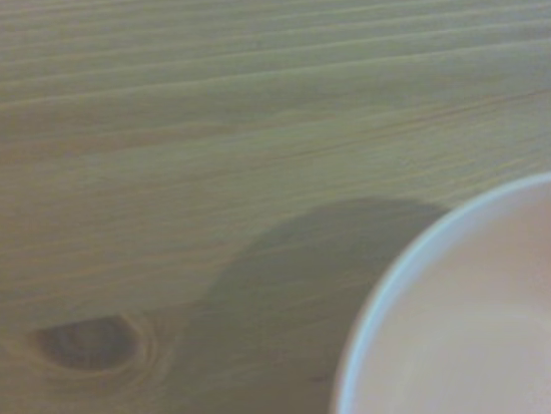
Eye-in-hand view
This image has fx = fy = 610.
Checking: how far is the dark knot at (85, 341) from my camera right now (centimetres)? 16.8
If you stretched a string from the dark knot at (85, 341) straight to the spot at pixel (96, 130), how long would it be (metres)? 0.061
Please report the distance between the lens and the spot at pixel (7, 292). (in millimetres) 169
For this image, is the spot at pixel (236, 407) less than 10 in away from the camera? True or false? True.
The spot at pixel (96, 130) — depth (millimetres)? 183
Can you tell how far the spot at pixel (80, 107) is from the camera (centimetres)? 18.4
